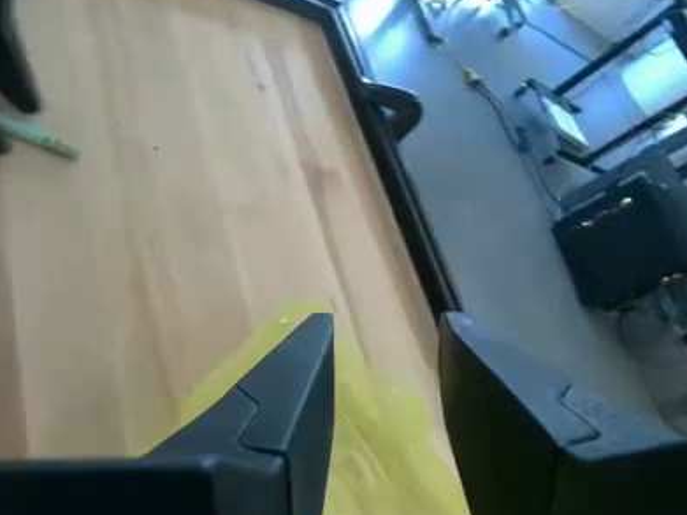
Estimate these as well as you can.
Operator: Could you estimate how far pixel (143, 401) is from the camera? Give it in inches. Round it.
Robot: Approx. 12in
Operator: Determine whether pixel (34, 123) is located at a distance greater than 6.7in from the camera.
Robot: Yes
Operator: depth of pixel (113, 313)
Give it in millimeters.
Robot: Approx. 303mm
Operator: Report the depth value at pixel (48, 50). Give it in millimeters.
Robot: Approx. 350mm
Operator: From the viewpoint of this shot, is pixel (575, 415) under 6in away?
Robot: Yes
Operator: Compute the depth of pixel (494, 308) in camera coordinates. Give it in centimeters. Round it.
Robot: Approx. 221cm
